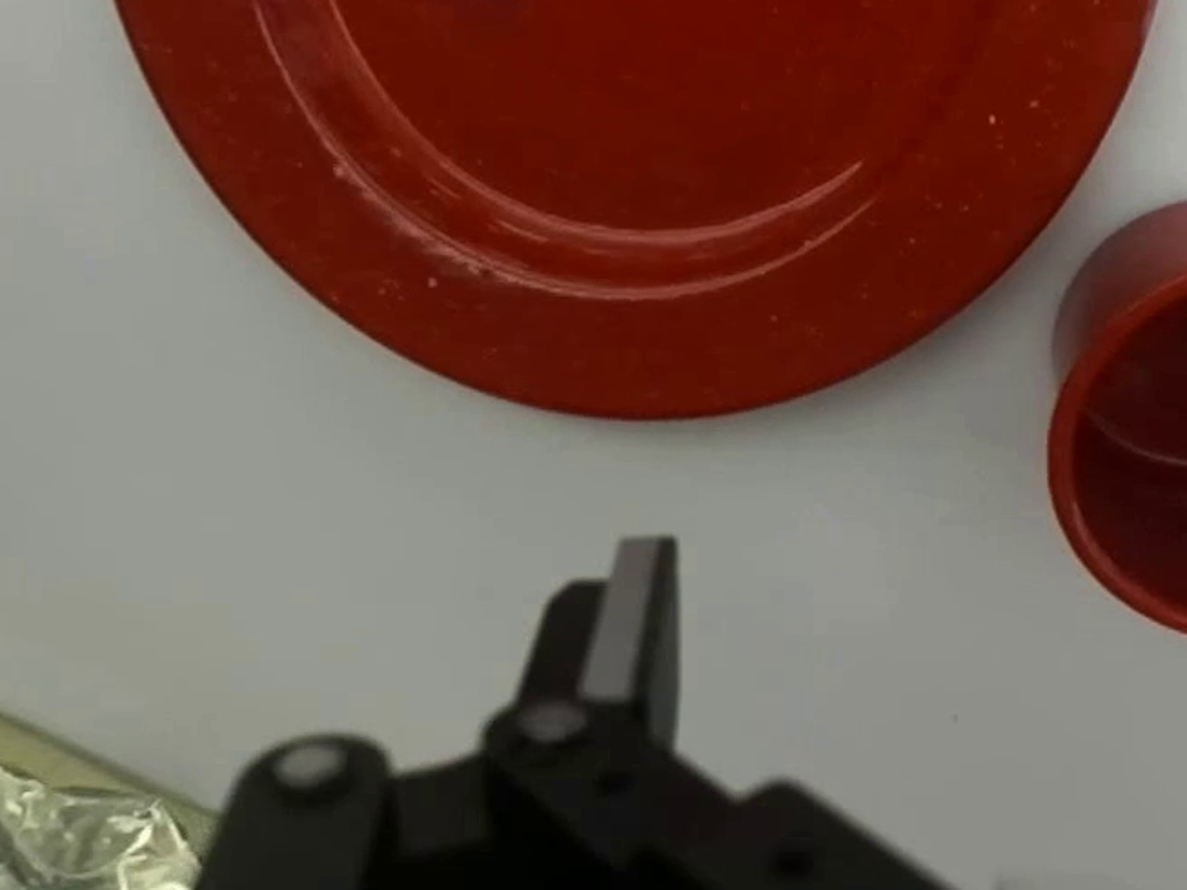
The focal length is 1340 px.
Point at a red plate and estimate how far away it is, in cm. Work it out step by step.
Position in the image: (643, 177)
Edge pixels: (161, 102), (1116, 102)
Apparent size = 1116 - 161 = 955 px
True size: about 24.6 cm
Depth = focal length * true size / apparent size = 1340 * 24.6 / 955 = 34.5 cm
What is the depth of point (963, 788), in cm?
43.5
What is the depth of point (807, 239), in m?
0.360
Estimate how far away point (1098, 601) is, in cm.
40.2
